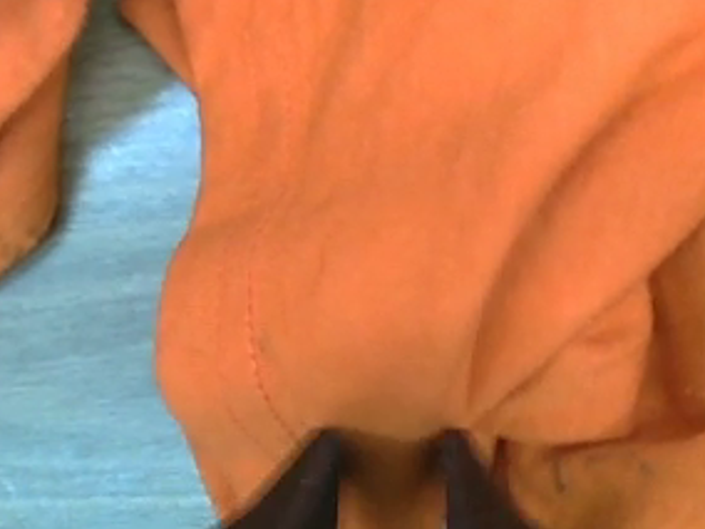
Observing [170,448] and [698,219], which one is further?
[170,448]

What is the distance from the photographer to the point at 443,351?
137mm

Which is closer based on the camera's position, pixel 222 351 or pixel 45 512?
pixel 222 351

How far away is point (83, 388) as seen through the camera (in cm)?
19.3

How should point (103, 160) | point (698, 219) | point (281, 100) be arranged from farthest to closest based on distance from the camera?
point (103, 160) > point (281, 100) > point (698, 219)

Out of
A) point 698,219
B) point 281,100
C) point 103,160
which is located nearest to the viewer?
point 698,219

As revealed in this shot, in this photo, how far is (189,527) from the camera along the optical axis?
0.195 m

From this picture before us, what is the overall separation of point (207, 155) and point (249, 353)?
36 mm

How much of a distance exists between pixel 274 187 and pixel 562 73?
4.7cm

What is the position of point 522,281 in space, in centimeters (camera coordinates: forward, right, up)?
(13.9, 2.4, -0.3)

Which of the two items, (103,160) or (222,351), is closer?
(222,351)

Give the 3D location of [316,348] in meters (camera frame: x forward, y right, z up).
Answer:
(0.142, -0.005, -0.012)

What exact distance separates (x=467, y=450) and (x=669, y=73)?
0.060m

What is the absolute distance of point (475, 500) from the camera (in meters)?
0.112

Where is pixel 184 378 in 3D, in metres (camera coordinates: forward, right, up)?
(0.152, -0.026, -0.018)

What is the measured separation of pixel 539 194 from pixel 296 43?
0.154ft

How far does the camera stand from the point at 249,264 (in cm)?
14.7

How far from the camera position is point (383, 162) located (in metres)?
0.143

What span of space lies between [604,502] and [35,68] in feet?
0.376

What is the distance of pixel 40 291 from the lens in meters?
0.192

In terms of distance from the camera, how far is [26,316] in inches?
7.59

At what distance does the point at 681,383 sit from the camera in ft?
0.498
